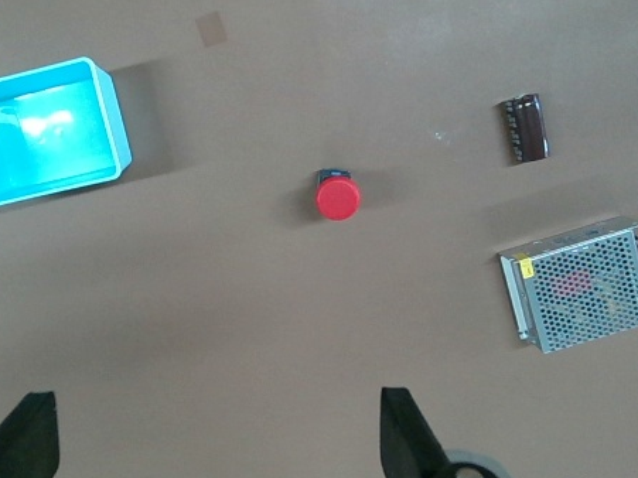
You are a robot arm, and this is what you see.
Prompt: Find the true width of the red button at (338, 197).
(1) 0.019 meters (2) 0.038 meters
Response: (2) 0.038 meters

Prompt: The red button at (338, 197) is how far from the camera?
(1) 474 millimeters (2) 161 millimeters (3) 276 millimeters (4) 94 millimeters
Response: (1) 474 millimeters

